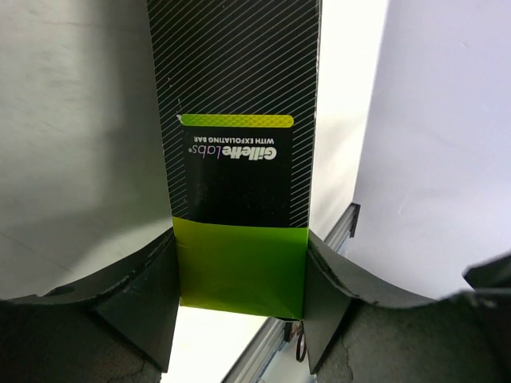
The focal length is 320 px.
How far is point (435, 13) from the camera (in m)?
0.58
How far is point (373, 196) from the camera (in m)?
0.77
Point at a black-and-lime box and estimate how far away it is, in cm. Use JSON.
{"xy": [236, 60], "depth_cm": 9.6}
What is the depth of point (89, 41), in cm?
12.2
